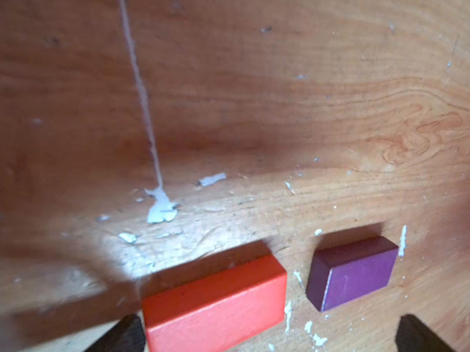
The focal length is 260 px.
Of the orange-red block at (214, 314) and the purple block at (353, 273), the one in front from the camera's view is the orange-red block.
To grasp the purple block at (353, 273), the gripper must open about 0.034 m.
